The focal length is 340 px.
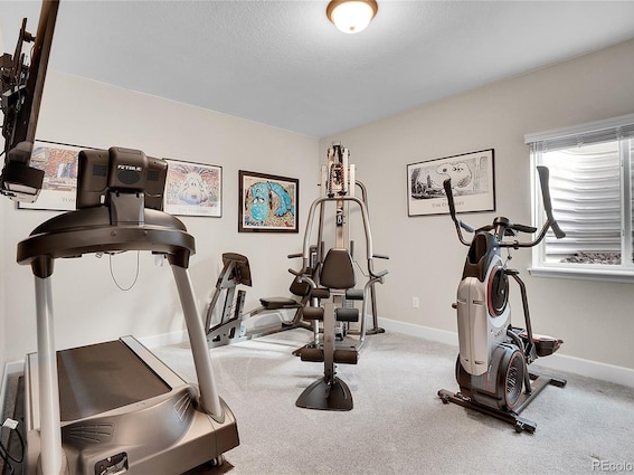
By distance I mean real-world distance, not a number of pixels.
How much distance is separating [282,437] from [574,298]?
2594 mm

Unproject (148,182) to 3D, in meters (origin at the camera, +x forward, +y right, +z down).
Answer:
(1.46, -0.74, -0.24)

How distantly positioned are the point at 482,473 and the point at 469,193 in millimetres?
2560

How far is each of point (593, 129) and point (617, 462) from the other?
7.65ft

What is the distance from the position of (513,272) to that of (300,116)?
2925mm

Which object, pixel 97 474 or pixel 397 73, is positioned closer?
pixel 97 474

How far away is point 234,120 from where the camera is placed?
4086 mm

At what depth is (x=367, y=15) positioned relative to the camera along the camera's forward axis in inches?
83.9

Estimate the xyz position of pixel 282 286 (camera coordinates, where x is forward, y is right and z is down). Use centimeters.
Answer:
(458, -48, 67)

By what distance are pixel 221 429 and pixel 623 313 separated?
3.00 meters

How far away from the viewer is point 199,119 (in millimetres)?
3781

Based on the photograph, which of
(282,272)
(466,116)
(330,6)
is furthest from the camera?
(282,272)

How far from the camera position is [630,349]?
8.64ft

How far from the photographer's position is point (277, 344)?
3599 mm

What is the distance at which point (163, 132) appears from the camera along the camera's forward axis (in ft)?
11.5

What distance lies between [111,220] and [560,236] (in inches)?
105

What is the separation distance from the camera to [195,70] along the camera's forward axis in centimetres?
295

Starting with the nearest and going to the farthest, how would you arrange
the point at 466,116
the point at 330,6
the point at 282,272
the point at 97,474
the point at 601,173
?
the point at 97,474 → the point at 330,6 → the point at 601,173 → the point at 466,116 → the point at 282,272

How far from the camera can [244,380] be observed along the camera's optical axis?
2.67 m

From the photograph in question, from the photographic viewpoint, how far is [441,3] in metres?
2.17

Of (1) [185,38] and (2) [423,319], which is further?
(2) [423,319]

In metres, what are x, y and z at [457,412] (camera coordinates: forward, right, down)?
(2.22, 0.91, 1.13)

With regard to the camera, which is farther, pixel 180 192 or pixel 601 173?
pixel 180 192
